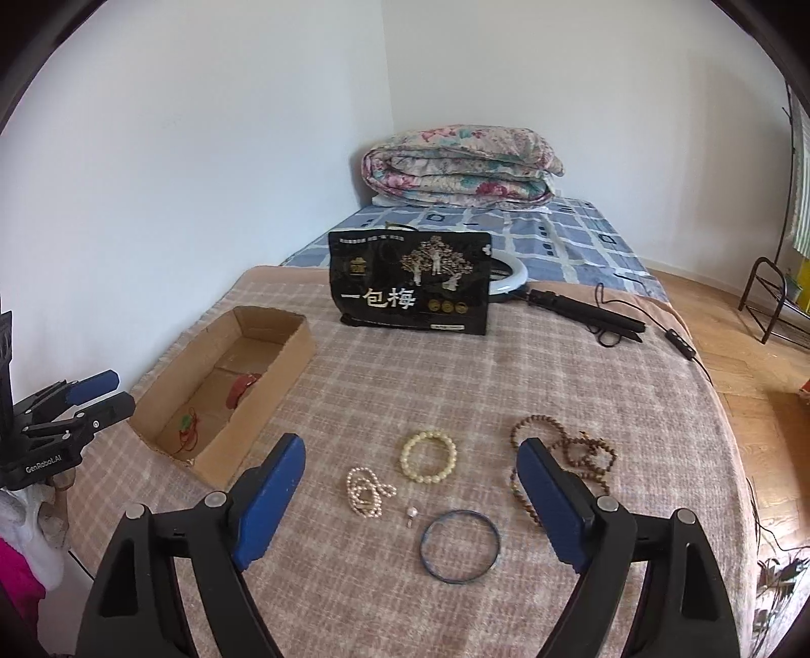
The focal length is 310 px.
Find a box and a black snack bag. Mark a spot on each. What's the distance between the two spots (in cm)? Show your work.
Box: pixel (271, 343), depth ≈ 46.3 cm
Black snack bag: pixel (389, 277), depth ≈ 43.8 cm
Gap across the image ≈ 21.2 cm
Depth gap = 46.3 - 43.8 = 2.5 cm
Straight-line distance = √(gap across the image² + depth gap²) = √(21.2² + 2.5²) = 21.3 cm
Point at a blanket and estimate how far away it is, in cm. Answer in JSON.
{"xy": [451, 165], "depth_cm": 98.4}
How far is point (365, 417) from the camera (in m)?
0.348
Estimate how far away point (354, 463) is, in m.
0.300
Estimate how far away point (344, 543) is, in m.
0.236
